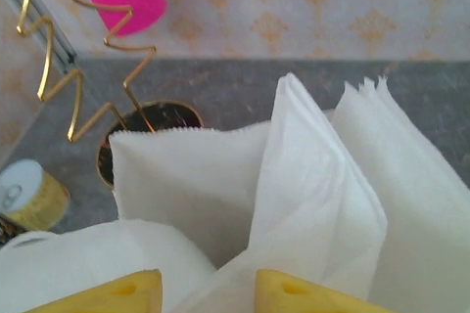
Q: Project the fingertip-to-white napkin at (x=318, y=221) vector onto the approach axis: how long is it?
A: Around 1.7 centimetres.
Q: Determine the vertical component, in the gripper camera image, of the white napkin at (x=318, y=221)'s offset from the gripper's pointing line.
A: Up: 0.7 centimetres.
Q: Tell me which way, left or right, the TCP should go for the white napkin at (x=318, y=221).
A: Right.
